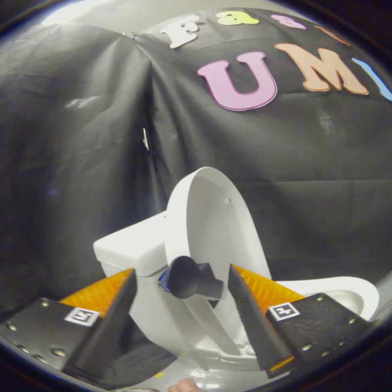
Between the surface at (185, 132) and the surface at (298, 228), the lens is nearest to the surface at (298, 228).
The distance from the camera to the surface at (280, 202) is 635 mm.
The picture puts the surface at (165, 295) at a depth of 196 mm.
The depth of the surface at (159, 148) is 690 mm.
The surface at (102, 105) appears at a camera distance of 526 mm.
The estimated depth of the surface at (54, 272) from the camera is 365 mm.
